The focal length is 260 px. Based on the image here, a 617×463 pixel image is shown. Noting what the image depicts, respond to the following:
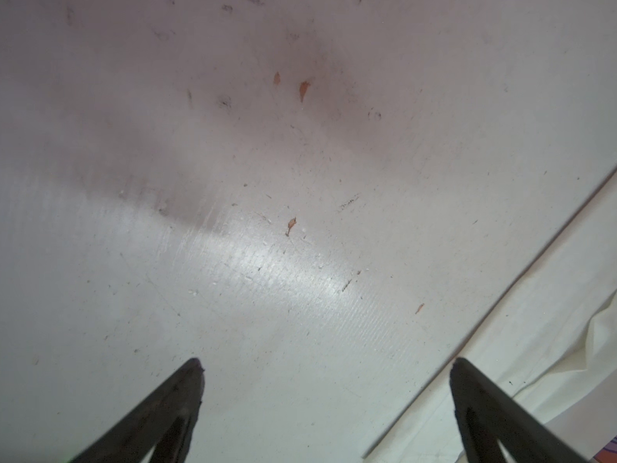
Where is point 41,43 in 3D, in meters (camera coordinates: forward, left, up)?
(0.097, 0.092, 0.061)

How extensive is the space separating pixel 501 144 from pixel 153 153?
0.189 m

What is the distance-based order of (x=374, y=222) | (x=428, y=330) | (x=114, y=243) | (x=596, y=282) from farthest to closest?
(x=596, y=282) > (x=428, y=330) > (x=374, y=222) > (x=114, y=243)

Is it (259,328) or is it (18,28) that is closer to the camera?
(18,28)

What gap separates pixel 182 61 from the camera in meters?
0.106

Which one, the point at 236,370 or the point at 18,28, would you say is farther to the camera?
the point at 236,370

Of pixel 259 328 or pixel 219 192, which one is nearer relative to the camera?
pixel 219 192

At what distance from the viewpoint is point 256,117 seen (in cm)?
11.9

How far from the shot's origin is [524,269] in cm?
20.5

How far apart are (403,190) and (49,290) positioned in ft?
0.605

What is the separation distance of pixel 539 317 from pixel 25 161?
0.365 meters

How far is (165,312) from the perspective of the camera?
151mm

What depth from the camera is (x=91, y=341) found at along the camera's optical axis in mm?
149

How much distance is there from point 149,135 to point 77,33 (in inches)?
1.40

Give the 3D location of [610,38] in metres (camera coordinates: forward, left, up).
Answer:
(0.135, -0.174, 0.104)

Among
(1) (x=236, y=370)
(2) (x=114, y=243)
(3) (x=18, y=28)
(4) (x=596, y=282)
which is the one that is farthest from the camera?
(4) (x=596, y=282)

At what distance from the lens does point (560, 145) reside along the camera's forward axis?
160 millimetres

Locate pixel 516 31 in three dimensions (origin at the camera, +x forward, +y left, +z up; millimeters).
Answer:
(125, -107, 96)

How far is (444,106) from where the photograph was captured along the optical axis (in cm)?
13.3

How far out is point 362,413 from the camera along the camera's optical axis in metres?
0.235

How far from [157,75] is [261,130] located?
0.141ft

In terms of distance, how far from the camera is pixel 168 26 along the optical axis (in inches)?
3.96

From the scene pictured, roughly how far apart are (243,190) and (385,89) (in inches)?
3.30
